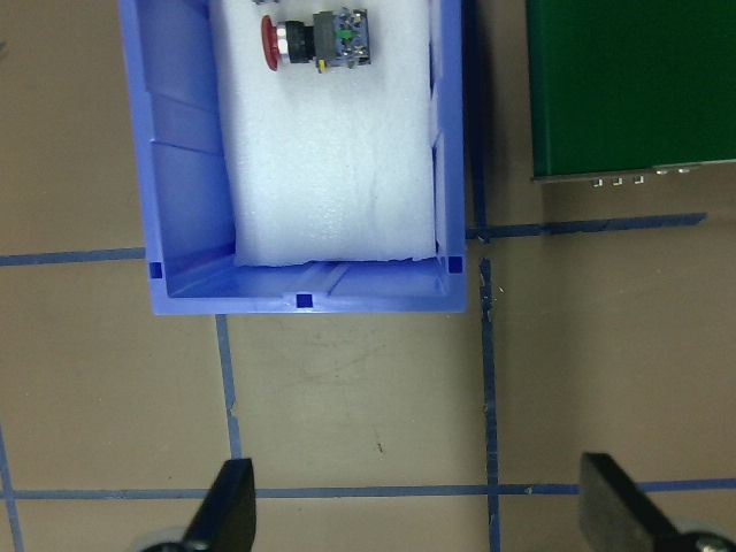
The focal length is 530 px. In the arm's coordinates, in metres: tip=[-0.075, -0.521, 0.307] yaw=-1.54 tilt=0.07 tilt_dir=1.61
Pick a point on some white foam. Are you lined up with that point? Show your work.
White foam: pixel (328, 152)
Going straight down, the gripper lands at: (412, 302)
Error right in the image ≈ -0.065 m
Error up in the image ≈ 0.128 m
Image right, in the arm's axes = (cos(yaw), sin(yaw)) = (cos(-1.54), sin(-1.54)) = (0.031, -1.000)
Image up, in the arm's axes = (-sin(yaw), cos(yaw)) = (1.000, 0.031)
Move = error right × image right + error up × image up = -0.065 × (0.031, -1.000) + 0.128 × (1.000, 0.031) = (0.126, 0.069) m
New position = tip + move = (-0.075, -0.521) + (0.126, 0.069) = (0.051, -0.452) m
Distance to move = √(0.126² + 0.069²) = 0.144 m
Lined up (within 0.02 m)? 0.144 ≥ 0.02, so no
